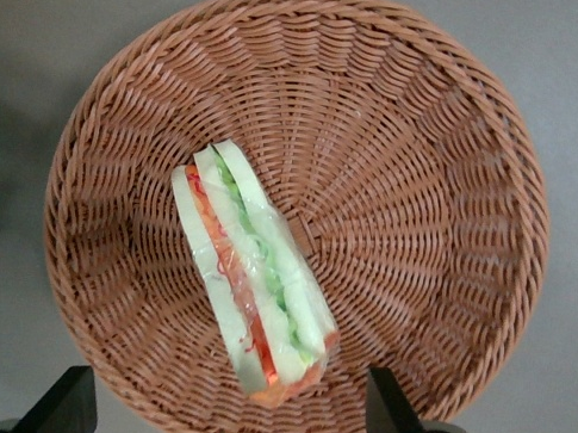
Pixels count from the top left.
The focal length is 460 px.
1. Assuming camera axes x forward, y left, z up, what's the position vector of the sandwich with respect to the gripper fingertips, in cm?
5.4, -1.5, 0.8
